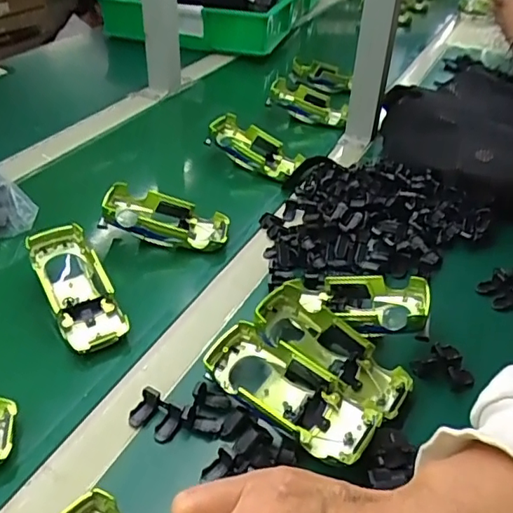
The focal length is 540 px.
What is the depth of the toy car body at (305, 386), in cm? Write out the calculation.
Edges: (216, 340), (365, 448)
Real span ≈ 13.6 cm
Span in the image = √((365 - 216)² + (448 - 340)²) = 184 px
Distance = focal length · real span / span in the image = 540 · 13.6 / 184 = 39.9 cm
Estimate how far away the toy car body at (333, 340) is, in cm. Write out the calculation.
Edges: (264, 297), (401, 403)
Real span ≈ 14.1 cm
Span in the image = √((401 - 264)² + (403 - 297)²) = 173 px
Distance = focal length · real span / span in the image = 540 · 14.1 / 173 = 44.0 cm
